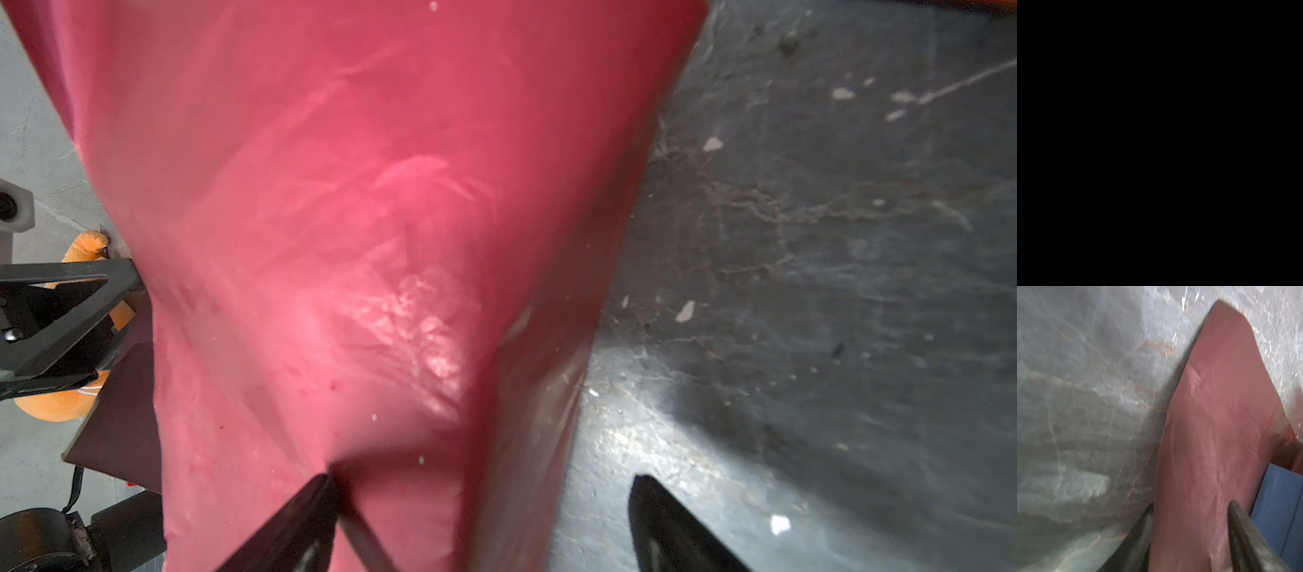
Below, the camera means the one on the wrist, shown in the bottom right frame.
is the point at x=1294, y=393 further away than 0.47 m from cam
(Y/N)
N.
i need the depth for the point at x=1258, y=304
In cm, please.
13.1
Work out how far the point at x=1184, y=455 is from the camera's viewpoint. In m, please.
0.121
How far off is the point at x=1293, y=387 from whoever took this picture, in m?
0.213
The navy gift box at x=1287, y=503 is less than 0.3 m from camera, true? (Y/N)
Y.
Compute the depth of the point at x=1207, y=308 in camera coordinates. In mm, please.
105
